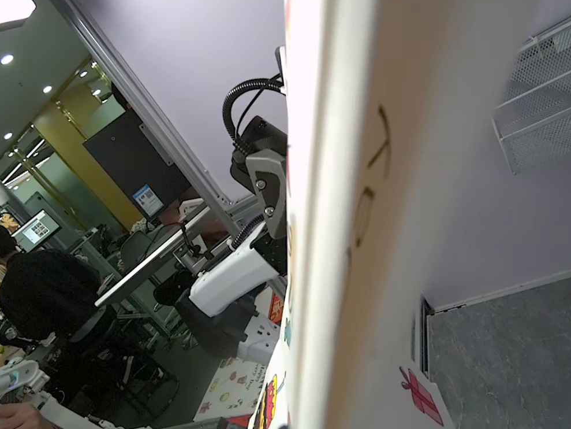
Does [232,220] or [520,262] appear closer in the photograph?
[520,262]

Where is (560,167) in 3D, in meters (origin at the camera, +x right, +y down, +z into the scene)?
(0.458, -0.071, 0.639)

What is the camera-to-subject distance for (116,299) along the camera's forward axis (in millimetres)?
1026

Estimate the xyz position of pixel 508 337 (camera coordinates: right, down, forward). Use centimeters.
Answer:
(39.6, 20.5, 67.3)

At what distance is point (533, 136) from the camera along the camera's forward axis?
502 mm

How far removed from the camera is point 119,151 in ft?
3.113

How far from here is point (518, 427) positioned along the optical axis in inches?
21.75

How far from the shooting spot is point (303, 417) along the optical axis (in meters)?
0.069

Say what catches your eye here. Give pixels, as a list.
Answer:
- folded paper bag [367, 192]

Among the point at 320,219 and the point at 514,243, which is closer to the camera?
the point at 320,219

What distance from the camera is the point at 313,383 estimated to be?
0.067 meters

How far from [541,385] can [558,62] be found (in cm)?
44.8

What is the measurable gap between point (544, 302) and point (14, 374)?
1.155 meters

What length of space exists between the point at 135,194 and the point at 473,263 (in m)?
0.793

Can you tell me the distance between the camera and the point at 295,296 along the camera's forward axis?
0.247 feet

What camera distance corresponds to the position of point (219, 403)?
100.4 cm

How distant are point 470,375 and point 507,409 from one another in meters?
0.084

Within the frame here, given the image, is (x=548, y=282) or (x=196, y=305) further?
(x=548, y=282)
